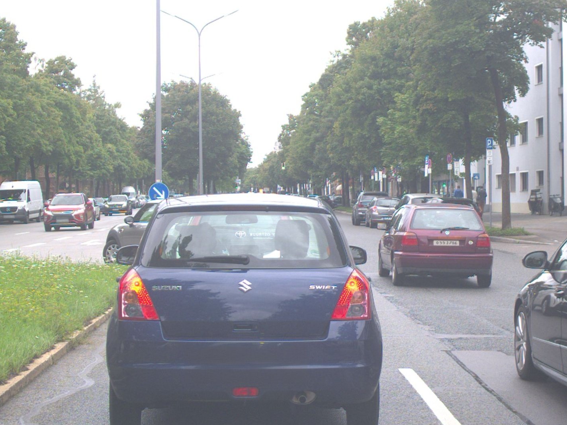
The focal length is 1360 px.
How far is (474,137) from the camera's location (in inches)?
2090

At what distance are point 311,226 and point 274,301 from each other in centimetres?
101

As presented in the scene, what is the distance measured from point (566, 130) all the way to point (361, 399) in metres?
66.1

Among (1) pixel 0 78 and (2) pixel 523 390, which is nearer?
(2) pixel 523 390

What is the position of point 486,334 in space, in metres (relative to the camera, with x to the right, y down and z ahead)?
(2.22, 1.32, 14.96)

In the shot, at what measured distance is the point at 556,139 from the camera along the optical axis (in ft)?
242

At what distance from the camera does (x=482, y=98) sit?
5401 cm

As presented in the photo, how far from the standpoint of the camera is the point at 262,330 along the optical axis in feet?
25.8

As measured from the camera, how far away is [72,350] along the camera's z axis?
1248 cm

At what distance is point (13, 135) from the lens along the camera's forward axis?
76640 mm

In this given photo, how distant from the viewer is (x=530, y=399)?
10139 millimetres

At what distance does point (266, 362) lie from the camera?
25.7 ft

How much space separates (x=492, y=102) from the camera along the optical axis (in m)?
52.7

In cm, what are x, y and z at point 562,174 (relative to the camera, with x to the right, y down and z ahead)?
(1477, -202, 7258)

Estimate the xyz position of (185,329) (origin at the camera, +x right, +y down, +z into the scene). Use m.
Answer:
(-0.57, 0.67, 7.89)

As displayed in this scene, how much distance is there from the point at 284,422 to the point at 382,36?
66670 millimetres

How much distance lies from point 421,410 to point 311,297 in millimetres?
2055

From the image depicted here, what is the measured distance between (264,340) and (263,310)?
6.6 inches

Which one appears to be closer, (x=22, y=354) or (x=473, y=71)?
(x=22, y=354)

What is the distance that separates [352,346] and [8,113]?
63.1 m

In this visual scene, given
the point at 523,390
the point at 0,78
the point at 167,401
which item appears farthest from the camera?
the point at 0,78

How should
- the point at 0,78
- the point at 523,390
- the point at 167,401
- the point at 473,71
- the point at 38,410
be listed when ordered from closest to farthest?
the point at 167,401
the point at 38,410
the point at 523,390
the point at 473,71
the point at 0,78

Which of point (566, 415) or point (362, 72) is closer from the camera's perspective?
point (566, 415)
